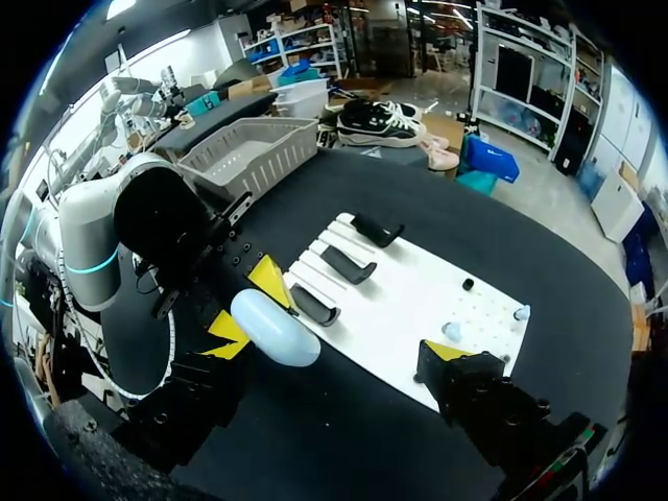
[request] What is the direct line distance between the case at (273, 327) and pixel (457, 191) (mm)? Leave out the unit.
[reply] 363
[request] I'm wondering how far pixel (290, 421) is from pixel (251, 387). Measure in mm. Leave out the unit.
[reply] 61
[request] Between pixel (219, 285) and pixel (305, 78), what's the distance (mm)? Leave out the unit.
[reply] 2678
